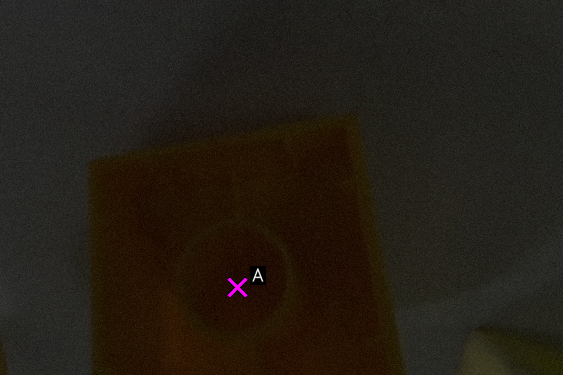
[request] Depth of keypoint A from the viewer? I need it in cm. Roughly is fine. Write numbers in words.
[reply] eight centimetres
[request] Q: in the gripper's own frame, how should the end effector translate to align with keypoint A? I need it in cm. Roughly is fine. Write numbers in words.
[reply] right by zero centimetres, up by two centimetres
